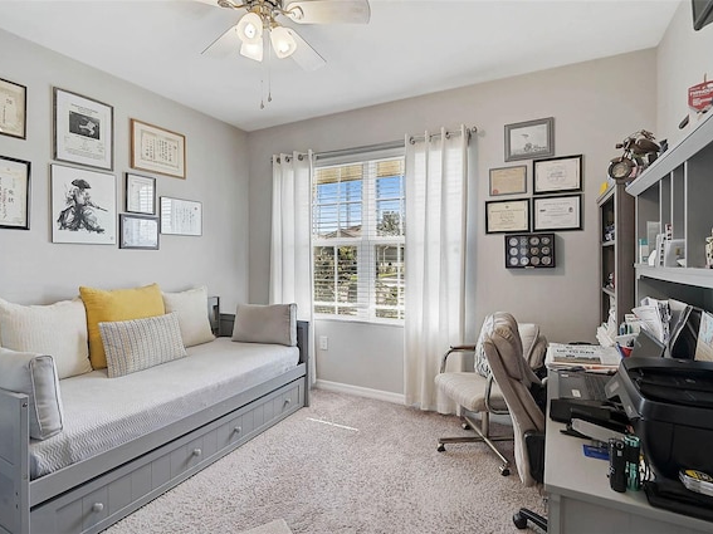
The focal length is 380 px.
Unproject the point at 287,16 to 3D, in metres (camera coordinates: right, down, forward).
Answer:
(-0.37, -1.34, 2.06)

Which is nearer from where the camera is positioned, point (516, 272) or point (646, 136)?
point (646, 136)

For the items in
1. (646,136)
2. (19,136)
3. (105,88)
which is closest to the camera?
(646,136)

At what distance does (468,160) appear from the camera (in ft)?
10.0

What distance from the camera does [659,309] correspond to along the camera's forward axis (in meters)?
1.59

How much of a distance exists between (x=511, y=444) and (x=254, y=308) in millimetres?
2233

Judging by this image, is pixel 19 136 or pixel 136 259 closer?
pixel 19 136

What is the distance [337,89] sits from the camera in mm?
3106

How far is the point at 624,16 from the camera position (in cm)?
217

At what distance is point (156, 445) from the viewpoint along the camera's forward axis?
6.71 feet

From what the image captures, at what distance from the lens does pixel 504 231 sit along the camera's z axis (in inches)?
116

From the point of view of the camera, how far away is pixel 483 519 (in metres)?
1.88

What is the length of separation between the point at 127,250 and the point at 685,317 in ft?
11.1

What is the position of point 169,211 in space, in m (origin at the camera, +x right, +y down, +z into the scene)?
(-1.61, -0.48, 3.30)

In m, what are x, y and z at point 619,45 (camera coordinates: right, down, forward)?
(1.68, -1.42, 2.48)

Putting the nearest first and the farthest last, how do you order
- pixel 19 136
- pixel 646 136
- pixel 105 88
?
1. pixel 646 136
2. pixel 19 136
3. pixel 105 88

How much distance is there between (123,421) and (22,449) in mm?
410

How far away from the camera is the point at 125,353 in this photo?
2402 mm

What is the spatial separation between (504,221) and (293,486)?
2.30 meters

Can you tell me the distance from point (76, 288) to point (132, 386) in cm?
97

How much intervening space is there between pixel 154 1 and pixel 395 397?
3228 mm

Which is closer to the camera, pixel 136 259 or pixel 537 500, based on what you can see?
pixel 537 500

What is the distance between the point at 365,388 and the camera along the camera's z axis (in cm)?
353
